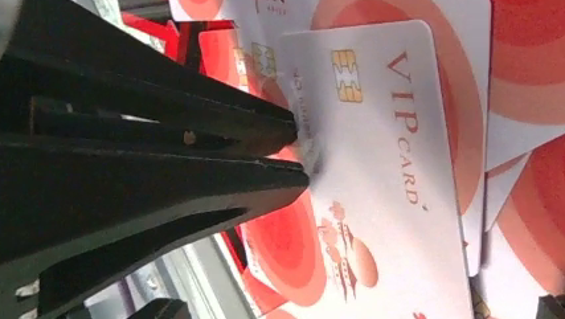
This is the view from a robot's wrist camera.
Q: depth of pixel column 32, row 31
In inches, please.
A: Approx. 4.1 in.
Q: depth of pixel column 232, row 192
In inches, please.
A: Approx. 4.8 in.
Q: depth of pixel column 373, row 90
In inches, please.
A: Approx. 4.5 in.
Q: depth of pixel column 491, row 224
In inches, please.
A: Approx. 3.8 in.
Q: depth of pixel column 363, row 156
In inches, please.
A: Approx. 4.9 in.
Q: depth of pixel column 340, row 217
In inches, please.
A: Approx. 5.6 in.
